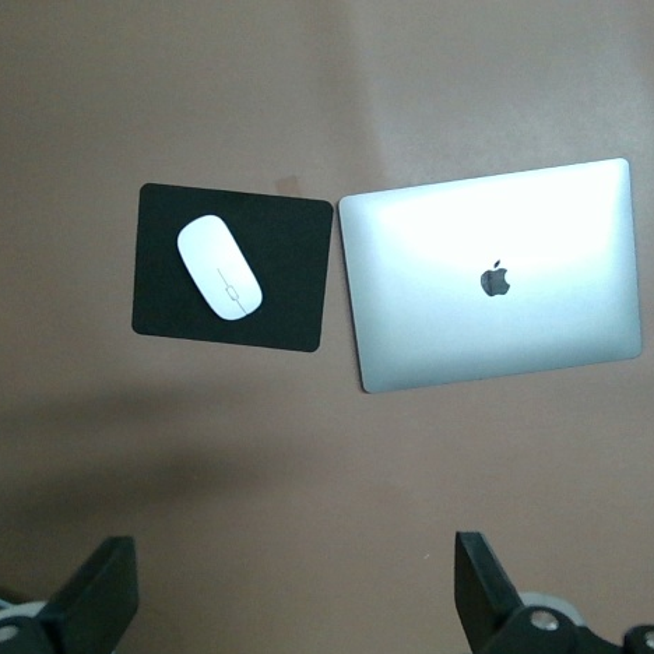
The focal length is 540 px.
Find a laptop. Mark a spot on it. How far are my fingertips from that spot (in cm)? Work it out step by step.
Where the fingertips would meet: pixel (298, 546), depth ≈ 16.4 cm
Laptop: pixel (498, 275), depth ≈ 57.0 cm
Forward = object depth − fingertip depth = 57.0 − 16.4 = 40.6 cm
Right of the fingertips ≈ 18.5 cm
Down from the fingertips ≈ -13.1 cm
Straight-line distance = √(forward² + right² + down²) = √(40.6² + 18.5² + (-13.1)²) = 46.5 cm
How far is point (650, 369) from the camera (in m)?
0.587
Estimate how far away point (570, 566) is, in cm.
61.7
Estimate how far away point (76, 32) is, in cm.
55.2
